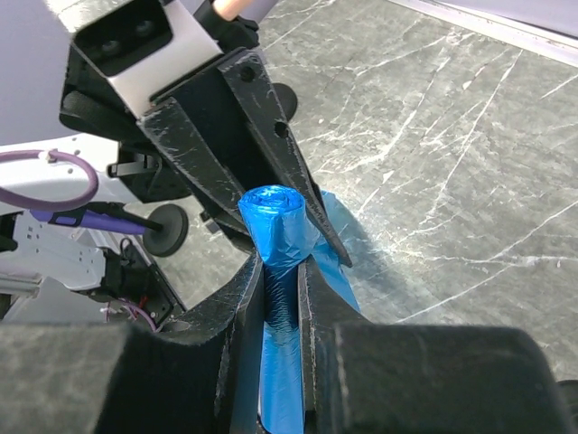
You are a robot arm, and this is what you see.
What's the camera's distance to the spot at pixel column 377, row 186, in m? Roughly 0.585 meters.
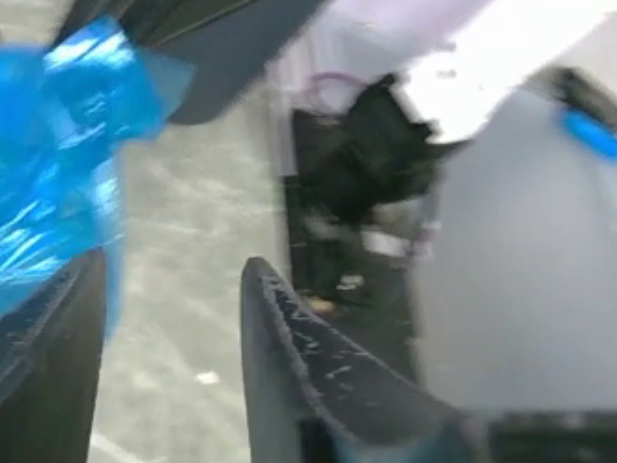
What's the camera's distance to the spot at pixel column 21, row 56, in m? Roughly 0.148 meters.
